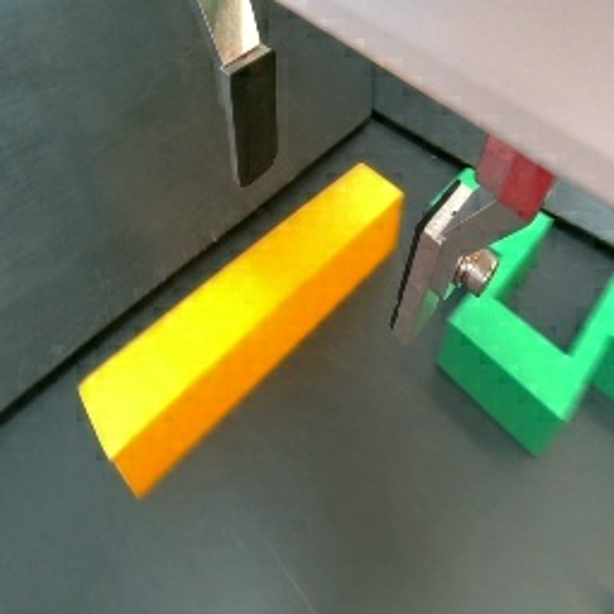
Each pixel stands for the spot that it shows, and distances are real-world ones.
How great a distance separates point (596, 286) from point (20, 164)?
0.355 m

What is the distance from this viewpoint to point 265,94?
129 mm

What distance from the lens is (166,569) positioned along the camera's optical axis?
0.554 feet

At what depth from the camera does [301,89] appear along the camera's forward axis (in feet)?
0.986

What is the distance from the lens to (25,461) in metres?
0.196

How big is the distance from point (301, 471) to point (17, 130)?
21.0cm

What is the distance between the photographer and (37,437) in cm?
20.2

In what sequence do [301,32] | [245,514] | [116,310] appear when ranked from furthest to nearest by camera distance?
[301,32] > [116,310] > [245,514]

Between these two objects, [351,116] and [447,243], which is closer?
[447,243]

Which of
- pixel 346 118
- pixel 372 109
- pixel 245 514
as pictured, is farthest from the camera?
pixel 372 109

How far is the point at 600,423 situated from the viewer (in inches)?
7.76

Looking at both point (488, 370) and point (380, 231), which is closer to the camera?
point (488, 370)

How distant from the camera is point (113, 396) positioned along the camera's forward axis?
6.77 inches

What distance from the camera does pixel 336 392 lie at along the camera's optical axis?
21.1 cm

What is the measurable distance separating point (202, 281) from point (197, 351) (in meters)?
0.080

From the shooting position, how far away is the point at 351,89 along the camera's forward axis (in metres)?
0.328

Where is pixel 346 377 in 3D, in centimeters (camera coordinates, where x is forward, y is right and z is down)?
(21.6, 2.7, 2.9)

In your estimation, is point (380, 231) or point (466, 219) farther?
point (380, 231)

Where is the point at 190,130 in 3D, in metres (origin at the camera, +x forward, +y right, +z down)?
(0.257, -0.075, -0.092)

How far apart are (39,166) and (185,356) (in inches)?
4.96

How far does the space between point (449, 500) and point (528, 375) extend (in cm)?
5.9

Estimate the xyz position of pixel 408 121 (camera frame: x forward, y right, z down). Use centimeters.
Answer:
(33.4, 9.8, -12.6)

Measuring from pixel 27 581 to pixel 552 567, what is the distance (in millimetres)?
235
